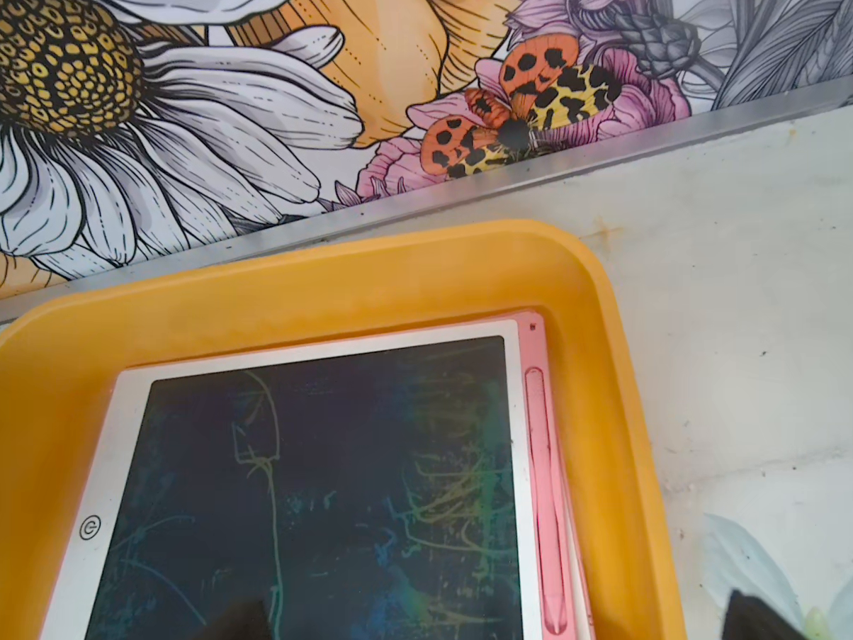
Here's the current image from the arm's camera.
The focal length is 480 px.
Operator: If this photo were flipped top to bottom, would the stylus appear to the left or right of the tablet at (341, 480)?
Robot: right
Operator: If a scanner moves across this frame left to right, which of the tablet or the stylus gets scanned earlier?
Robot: the tablet
